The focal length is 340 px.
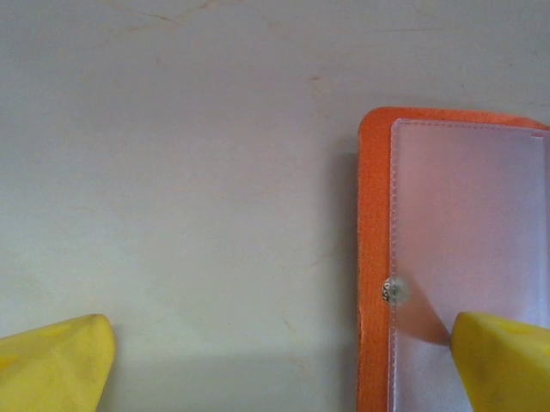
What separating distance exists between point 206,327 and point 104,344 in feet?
0.092

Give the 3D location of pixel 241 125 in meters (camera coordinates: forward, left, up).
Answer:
(0.107, 0.011, 0.025)

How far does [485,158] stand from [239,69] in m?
0.081

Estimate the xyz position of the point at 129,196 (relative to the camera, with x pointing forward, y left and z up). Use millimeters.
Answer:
(102, 44, 3)

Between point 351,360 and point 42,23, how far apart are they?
0.141 meters

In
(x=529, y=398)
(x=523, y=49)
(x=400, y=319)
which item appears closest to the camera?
(x=529, y=398)

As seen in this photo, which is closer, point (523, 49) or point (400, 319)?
point (400, 319)

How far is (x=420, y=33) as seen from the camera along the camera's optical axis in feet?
0.380

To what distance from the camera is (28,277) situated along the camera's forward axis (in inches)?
3.83

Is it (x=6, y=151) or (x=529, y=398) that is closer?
(x=529, y=398)

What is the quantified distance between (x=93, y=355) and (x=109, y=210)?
0.132 ft

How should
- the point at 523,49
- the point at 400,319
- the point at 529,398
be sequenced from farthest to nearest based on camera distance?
1. the point at 523,49
2. the point at 400,319
3. the point at 529,398

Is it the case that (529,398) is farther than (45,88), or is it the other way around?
(45,88)

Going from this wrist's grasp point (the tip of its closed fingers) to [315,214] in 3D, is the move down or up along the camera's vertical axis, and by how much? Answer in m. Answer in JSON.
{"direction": "up", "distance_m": 0.032}

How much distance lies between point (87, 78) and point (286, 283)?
0.088 m

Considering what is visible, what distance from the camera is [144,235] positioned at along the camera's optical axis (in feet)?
0.333

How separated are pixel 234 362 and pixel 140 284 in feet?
0.121

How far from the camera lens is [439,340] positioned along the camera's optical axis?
0.098 m

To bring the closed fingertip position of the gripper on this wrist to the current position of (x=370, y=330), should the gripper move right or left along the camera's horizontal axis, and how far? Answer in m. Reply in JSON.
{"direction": "right", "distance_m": 0.025}

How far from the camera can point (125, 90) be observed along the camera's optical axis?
0.103 metres

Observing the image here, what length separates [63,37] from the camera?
0.336 feet

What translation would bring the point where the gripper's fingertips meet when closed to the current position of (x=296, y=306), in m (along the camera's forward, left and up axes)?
(0.012, -0.005, 0.003)

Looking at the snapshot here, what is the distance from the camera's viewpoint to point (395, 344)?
0.096m

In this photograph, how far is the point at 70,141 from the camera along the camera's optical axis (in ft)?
0.331

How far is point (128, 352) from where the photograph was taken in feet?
0.325

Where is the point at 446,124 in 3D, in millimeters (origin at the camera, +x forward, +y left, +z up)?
(100, -51, 24)

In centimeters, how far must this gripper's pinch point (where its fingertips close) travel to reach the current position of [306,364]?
2.0
